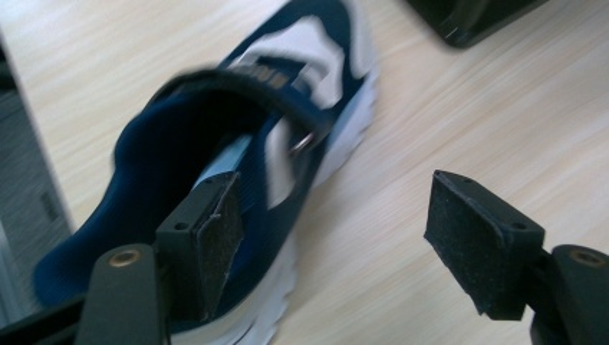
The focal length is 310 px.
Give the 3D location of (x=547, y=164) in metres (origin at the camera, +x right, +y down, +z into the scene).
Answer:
(0.147, -0.005, 0.187)

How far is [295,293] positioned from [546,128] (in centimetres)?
18.5

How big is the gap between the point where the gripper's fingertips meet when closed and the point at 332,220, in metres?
0.079

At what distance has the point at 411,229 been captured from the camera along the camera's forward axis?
184 millimetres

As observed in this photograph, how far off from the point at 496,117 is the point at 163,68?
0.770ft

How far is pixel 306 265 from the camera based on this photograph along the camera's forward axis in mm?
183

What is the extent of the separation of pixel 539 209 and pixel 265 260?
0.528ft

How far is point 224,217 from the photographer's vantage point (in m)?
0.083

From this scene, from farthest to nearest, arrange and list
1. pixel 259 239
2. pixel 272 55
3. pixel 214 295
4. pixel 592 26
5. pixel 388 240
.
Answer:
pixel 592 26 → pixel 388 240 → pixel 272 55 → pixel 259 239 → pixel 214 295

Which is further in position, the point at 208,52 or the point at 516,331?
the point at 208,52

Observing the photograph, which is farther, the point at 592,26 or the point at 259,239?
the point at 592,26

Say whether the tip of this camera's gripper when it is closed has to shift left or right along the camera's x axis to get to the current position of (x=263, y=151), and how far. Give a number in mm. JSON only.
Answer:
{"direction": "left", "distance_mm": 25}

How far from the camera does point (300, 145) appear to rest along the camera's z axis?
0.123 metres

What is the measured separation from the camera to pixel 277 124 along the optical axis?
0.115 metres

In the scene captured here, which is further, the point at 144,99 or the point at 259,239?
the point at 144,99

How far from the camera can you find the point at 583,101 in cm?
19.6

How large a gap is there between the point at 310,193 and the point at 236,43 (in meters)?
0.127

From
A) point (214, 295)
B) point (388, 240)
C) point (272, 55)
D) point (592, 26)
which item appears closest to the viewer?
point (214, 295)

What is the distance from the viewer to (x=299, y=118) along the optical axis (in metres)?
0.115

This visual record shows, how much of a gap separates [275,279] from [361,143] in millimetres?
99

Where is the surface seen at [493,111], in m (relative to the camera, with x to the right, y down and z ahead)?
(0.121, -0.039, 0.199)

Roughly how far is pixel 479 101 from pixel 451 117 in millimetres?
21

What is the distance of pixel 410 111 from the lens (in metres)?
0.204

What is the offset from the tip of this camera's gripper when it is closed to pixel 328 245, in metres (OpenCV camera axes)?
(0.004, 0.035, 0.072)

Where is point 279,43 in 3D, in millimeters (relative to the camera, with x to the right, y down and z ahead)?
(-13, -68, 164)

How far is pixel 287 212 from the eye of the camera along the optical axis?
135 mm

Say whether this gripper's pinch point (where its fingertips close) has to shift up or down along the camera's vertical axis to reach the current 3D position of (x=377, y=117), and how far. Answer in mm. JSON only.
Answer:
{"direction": "up", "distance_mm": 44}
